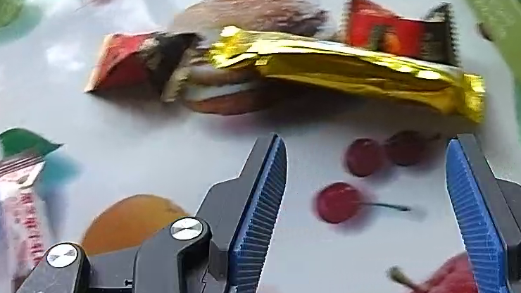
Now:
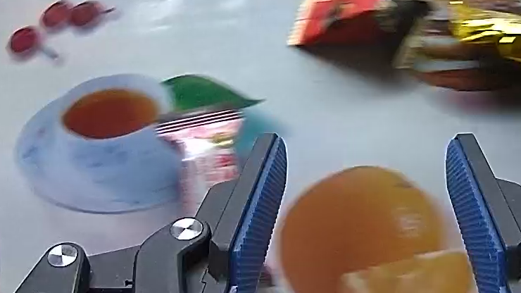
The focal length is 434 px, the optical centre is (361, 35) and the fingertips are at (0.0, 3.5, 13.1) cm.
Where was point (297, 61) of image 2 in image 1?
[91, 106]
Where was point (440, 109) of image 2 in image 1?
[208, 135]
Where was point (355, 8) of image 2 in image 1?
[125, 51]
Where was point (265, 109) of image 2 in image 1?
[63, 152]
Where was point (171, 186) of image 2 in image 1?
[4, 223]
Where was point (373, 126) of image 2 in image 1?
[149, 157]
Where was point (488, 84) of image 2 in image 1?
[256, 106]
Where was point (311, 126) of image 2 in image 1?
[98, 163]
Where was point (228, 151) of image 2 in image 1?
[28, 190]
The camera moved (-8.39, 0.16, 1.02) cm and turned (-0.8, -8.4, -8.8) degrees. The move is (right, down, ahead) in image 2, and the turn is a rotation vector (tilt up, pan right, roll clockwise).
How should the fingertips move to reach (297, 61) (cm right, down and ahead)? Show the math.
Match in image 1: (91, 106)
Lens distortion: too large to triangulate
Depth by eye ≈ 19.7 cm
Right of the camera = (x − centre x) × depth / focal length = (297 − 361) × 19.7 / 434 = -2.9 cm
Down from the camera = (y − centre y) × depth / focal length = (61 − 35) × 19.7 / 434 = 1.2 cm
Offset = (right, down, depth) − fingertips = (-2.9, 1.2, 19.7) − (0.0, 3.5, 13.1) = (-2.9, -2.3, 6.6) cm
Between the fingers? no
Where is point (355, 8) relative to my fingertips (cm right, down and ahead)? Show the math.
Match in image 1: (125, 51)
Lens distortion: too large to triangulate
Depth by eye ≈ 19.8 cm
Right of the camera = (x − centre x) × depth / focal length = (355 − 361) × 19.8 / 434 = -0.3 cm
Down from the camera = (y − centre y) × depth / focal length = (8 − 35) × 19.8 / 434 = -1.2 cm
Offset = (right, down, depth) − fingertips = (-0.3, -1.2, 19.8) − (0.0, 3.5, 13.1) = (-0.3, -4.7, 6.7) cm
Between the fingers? no
